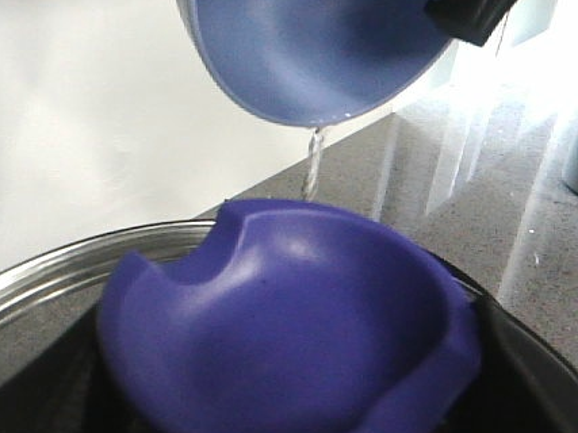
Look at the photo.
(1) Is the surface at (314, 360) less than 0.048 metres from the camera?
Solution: No.
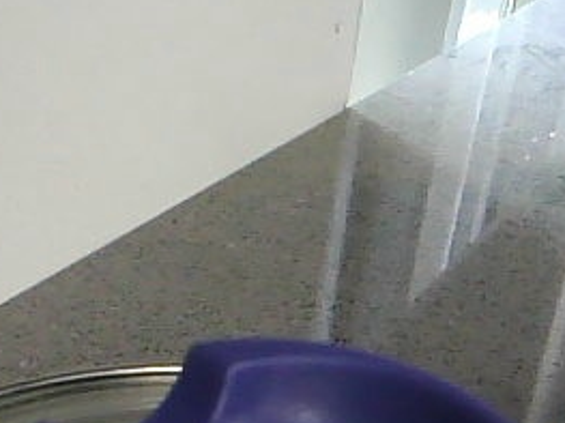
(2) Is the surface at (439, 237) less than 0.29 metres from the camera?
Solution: No.
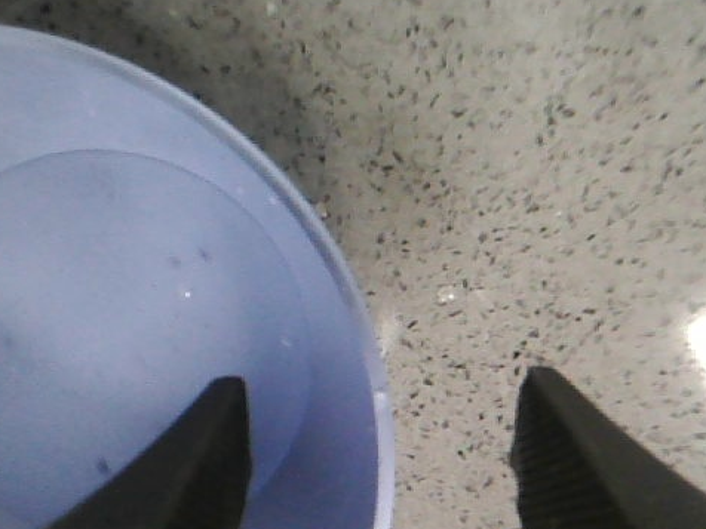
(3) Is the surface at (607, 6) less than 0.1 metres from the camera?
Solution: No.
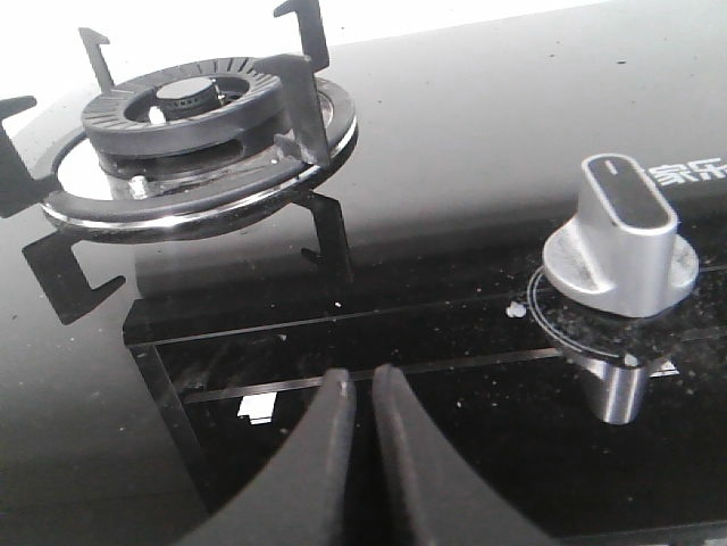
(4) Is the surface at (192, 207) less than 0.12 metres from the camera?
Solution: No.
